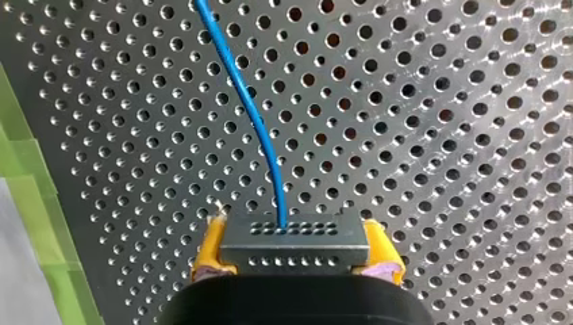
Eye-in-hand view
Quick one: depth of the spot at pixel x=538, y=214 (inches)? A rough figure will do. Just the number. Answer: 11
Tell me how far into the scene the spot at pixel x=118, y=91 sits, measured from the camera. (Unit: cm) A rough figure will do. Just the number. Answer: 29
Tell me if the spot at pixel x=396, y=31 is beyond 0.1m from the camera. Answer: Yes.
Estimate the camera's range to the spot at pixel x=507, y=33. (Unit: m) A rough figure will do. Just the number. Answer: 0.24
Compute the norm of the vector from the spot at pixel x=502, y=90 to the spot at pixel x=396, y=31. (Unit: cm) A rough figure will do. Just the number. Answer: 7
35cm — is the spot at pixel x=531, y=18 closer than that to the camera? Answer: Yes.
